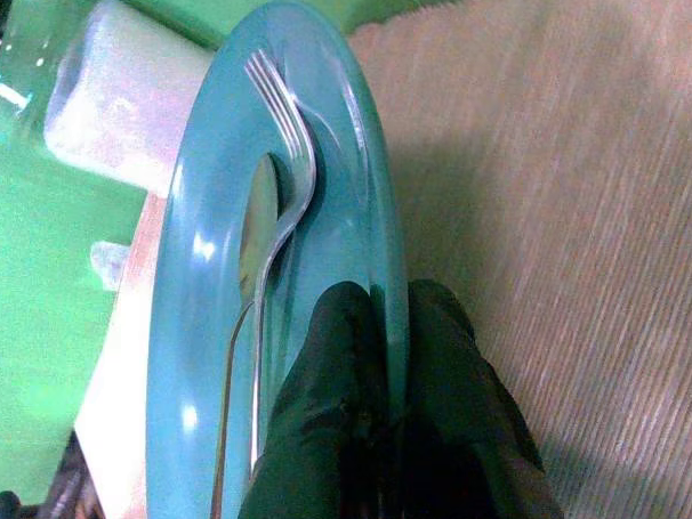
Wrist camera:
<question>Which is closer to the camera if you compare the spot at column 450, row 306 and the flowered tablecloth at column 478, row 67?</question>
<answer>Not in this picture</answer>
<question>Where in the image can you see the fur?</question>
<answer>Not in frame</answer>
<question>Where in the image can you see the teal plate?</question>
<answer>column 191, row 326</answer>
